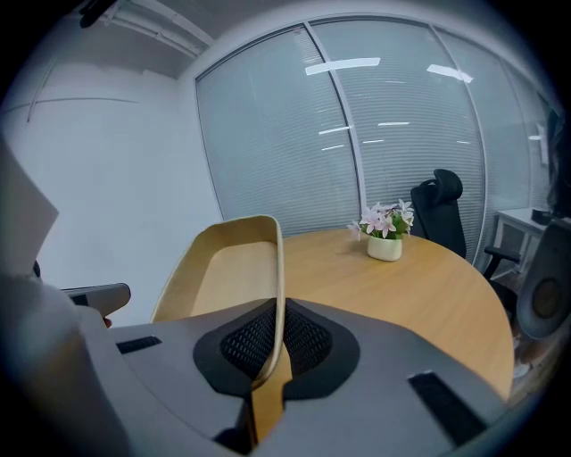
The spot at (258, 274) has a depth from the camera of 151 millimetres.
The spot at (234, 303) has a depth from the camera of 134 millimetres.
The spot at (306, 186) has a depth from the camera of 827 millimetres.
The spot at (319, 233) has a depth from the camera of 801 millimetres.
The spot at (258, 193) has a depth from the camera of 933 millimetres.
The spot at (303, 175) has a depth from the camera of 806 millimetres.
